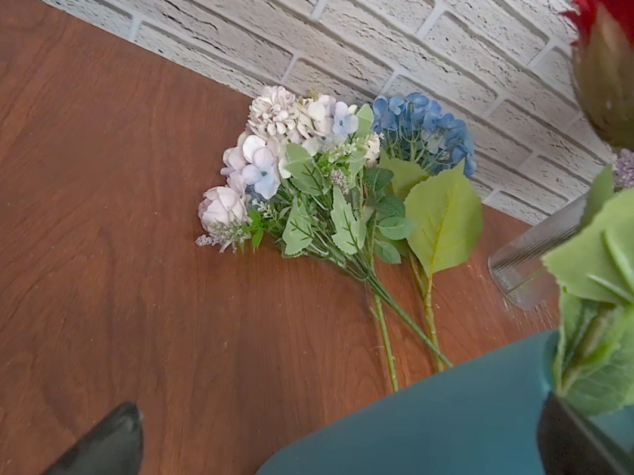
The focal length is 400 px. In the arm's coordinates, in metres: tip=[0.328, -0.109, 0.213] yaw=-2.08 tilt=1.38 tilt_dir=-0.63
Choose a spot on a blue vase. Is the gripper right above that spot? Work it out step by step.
Blue vase: pixel (430, 460)
Going straight down, the gripper lands: below the image
Offset right in the image ≈ 0.060 m
Offset up in the image ≈ 0.011 m
Image right, in the arm's axes = (cos(yaw), sin(yaw)) = (cos(-2.08), sin(-2.08)) = (-0.487, -0.873)
Image up, in the arm's axes = (-sin(yaw), cos(yaw)) = (0.873, -0.487)
Move = offset right * image right + offset up * image up = 0.060 * (-0.487, -0.873) + 0.011 * (0.873, -0.487) = (-0.020, -0.058) m
New position = tip + move = (0.328, -0.109) + (-0.020, -0.058) = (0.308, -0.167) m
Length of the move = sqrt((-0.020)^2 + (-0.058)^2) = 0.061 m
Lined up (within 0.02 m)? 0.061 >= 0.02, so no
